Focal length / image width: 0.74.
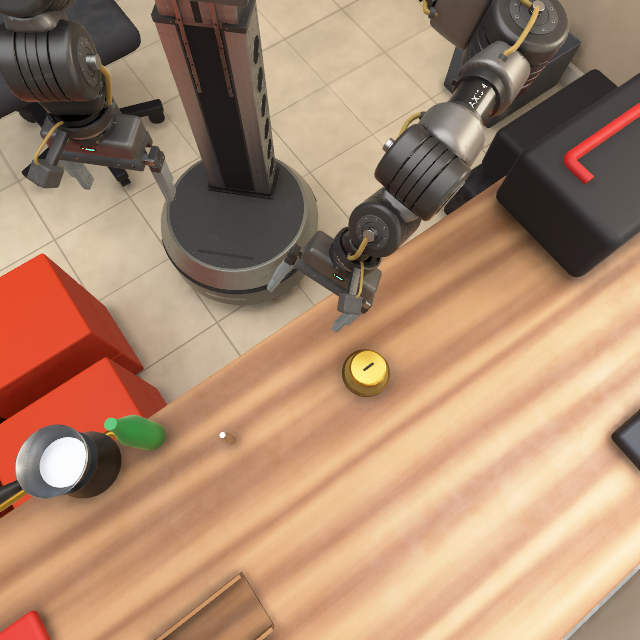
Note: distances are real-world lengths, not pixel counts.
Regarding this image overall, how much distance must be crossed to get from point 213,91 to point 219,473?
968mm

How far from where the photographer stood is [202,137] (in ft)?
4.670

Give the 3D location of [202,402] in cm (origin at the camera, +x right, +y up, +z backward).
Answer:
(-19.2, -13.5, -79.0)

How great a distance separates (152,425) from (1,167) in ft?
6.021

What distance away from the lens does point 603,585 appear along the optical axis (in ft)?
2.329

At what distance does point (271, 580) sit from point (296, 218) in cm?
118.1

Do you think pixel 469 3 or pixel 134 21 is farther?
pixel 134 21

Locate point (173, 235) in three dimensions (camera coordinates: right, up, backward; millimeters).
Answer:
(-489, 282, -1613)

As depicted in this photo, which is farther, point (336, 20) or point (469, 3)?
point (336, 20)

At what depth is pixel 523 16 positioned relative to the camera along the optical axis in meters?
0.561

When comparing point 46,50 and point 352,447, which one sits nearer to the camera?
point 46,50

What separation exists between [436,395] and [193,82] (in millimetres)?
985

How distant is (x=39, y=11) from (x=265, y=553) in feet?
2.320

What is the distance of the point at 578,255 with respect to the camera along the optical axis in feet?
2.667

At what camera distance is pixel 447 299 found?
2.801ft

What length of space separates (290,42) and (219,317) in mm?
1365

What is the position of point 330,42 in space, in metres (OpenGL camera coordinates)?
(0.048, 1.281, -2.231)

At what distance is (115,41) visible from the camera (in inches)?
58.81

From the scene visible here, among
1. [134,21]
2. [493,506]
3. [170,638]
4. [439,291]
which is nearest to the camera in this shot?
[170,638]

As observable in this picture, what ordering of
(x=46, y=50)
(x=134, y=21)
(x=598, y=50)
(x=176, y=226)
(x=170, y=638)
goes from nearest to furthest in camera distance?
(x=46, y=50) → (x=170, y=638) → (x=176, y=226) → (x=598, y=50) → (x=134, y=21)

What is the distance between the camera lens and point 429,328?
83.6 cm

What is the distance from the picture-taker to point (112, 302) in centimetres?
180.4

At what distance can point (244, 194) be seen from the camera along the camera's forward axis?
1.659 m
